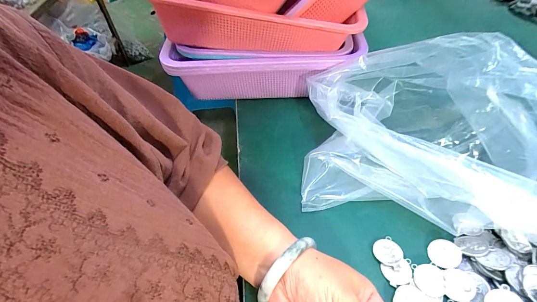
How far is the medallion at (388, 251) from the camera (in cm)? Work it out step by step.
Edges: (378, 239), (397, 263)
Physical size: about 3.2 cm
Size in pixels = sqrt((397 - 378)^2 + (263 - 239)^2) = 31 px
Focal length: about 270 px
Distance from the camera = focal length * physical size / size in pixels = 270 * 3.2 / 31 = 27.9 cm
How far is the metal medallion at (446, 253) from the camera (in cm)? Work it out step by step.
Edges: (427, 253), (462, 253)
Physical size: about 3.7 cm
Size in pixels = 462 - 427 = 35 px
Distance from the camera = focal length * physical size / size in pixels = 270 * 3.7 / 35 = 28.5 cm
